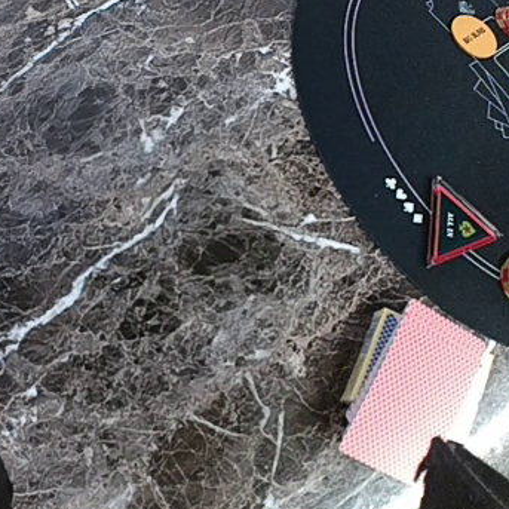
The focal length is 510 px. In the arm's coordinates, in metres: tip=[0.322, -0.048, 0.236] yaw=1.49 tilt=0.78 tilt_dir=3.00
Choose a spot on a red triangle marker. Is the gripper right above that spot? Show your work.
Red triangle marker: at (462, 232)
Spot straight below the gripper: (193, 425)
Offset right in the image ≈ 0.199 m
Offset up in the image ≈ 0.124 m
Image right, in the arm's axes = (cos(yaw), sin(yaw)) = (cos(1.49), sin(1.49)) = (0.081, 0.997)
Image up, in the arm's axes = (-sin(yaw), cos(yaw)) = (-0.997, 0.081)
Move = offset right · image right + offset up · image up = 0.199 · (0.081, 0.997) + 0.124 · (-0.997, 0.081) = (-0.108, 0.208) m
Target = tip + move = (0.322, -0.048) + (-0.108, 0.208) = (0.214, 0.160) m
Distance to move = √((-0.108)² + 0.208²) = 0.234 m
Lined up (within 0.02 m)? 0.234 ≥ 0.02, so no
